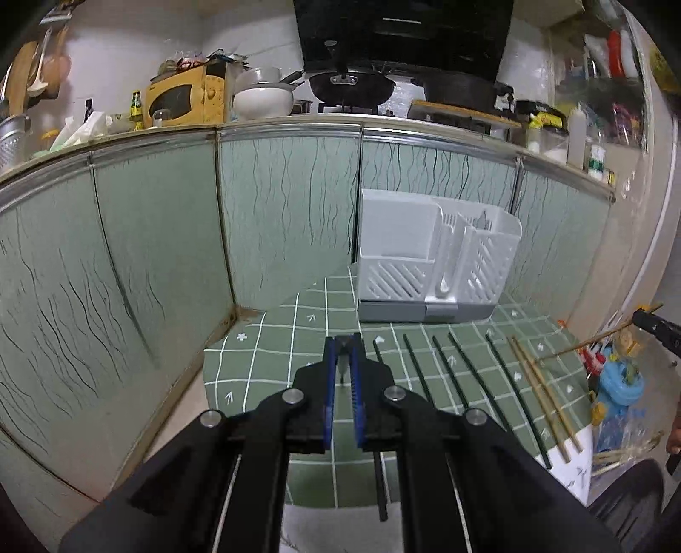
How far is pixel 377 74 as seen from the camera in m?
0.685

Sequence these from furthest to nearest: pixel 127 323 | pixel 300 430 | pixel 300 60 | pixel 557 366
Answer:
1. pixel 300 60
2. pixel 127 323
3. pixel 557 366
4. pixel 300 430

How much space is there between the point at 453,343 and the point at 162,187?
2.341 ft

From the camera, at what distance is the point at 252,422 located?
0.060 metres

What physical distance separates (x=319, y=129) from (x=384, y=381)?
0.700 metres

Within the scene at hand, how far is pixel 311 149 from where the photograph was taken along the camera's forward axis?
0.650 m

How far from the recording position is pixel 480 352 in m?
0.341

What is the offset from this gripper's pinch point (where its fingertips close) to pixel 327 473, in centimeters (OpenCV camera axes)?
(-1.2, 14.6, 6.8)

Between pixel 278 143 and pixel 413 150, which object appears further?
pixel 278 143

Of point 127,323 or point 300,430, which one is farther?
point 127,323

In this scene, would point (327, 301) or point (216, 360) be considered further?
point (327, 301)

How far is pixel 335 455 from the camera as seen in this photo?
0.216m

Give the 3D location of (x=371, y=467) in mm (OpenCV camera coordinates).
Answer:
(30, 179, 205)

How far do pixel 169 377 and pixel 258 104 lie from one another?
2.731 ft

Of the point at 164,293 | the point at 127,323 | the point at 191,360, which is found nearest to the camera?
the point at 127,323

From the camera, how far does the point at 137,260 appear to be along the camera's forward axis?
1.565 ft

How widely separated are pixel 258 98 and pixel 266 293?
66.4cm

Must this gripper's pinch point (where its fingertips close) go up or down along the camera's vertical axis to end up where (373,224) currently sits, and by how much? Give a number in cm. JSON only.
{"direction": "up", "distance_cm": 11.2}

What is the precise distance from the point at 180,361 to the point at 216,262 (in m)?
0.356

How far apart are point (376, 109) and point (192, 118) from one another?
728mm

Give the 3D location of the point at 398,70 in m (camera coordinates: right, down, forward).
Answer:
(0.267, -0.968, 0.886)

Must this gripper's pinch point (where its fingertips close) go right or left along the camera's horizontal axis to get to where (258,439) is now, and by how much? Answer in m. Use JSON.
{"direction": "left", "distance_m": 0.020}

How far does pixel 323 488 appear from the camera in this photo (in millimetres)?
184

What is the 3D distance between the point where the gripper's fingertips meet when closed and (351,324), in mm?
264

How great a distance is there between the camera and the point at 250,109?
608 millimetres

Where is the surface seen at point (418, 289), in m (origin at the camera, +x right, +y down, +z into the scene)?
(0.113, 0.010, 0.369)

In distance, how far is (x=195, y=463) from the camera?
0.043 metres
